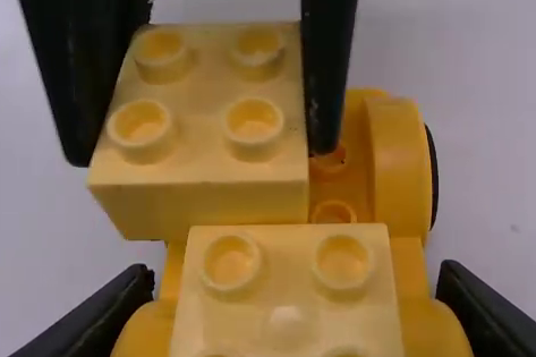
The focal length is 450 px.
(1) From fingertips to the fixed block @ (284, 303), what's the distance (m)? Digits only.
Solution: 0.03
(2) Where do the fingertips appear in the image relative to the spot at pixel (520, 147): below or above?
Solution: below
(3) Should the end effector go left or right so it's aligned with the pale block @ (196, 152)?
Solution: left
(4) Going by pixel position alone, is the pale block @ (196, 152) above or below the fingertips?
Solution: above
